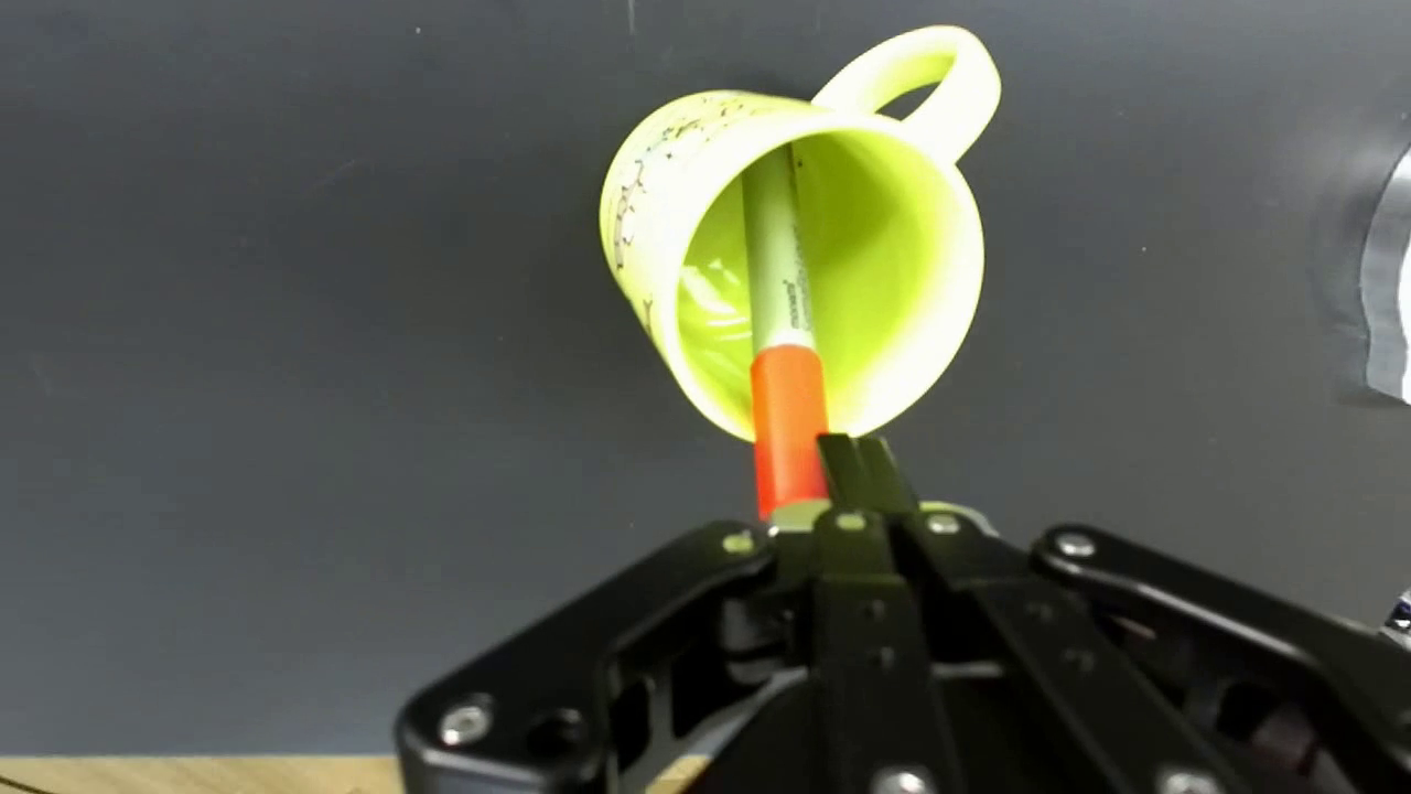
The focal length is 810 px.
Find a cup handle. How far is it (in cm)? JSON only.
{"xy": [938, 53], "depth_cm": 23.2}
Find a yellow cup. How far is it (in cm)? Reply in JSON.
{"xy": [889, 216], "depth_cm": 22.8}
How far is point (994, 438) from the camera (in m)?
0.360
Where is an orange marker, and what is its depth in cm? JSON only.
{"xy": [786, 371], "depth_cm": 18.9}
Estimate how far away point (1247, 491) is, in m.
0.425
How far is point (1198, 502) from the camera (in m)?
0.417
